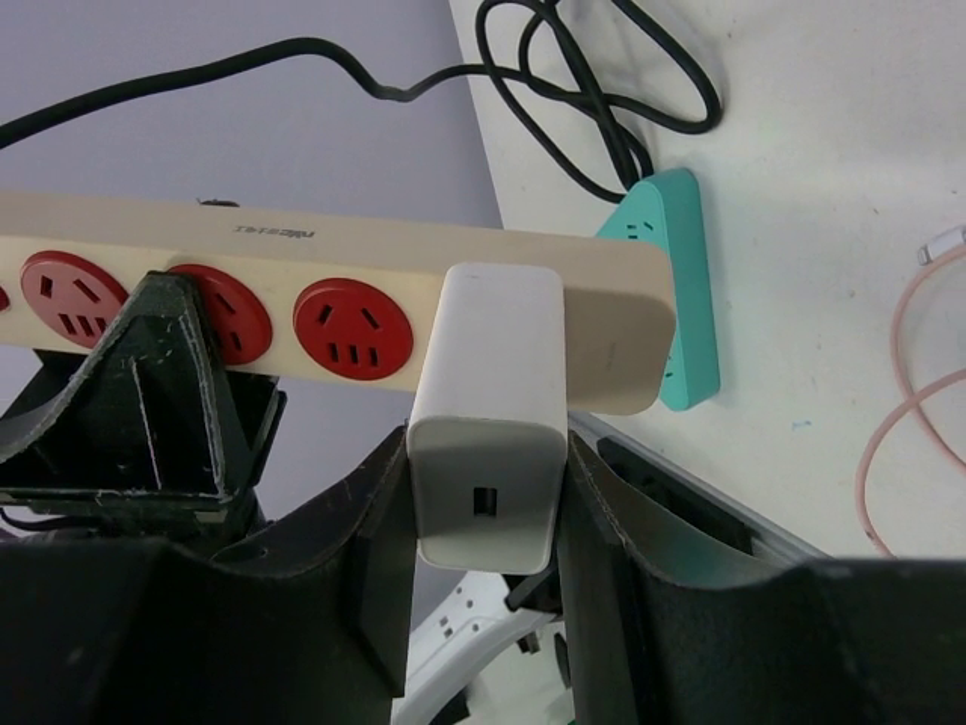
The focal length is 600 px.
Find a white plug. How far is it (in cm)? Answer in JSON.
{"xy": [486, 348], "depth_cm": 13.0}
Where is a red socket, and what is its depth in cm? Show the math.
Pixel: (350, 323)
Edge pixels: (295, 301), (409, 357)
Size in the image = sqrt((409 - 295)**2 + (357 - 301)**2) = 127 px
Actual size ~ 3.6 cm
Depth = focal length * actual size / size in the image = 600 * 3.6 / 127 = 17.0 cm
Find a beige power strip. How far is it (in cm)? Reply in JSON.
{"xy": [304, 243], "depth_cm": 16.7}
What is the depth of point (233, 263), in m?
0.168
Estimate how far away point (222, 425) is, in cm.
19.3
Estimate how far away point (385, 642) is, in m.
0.095
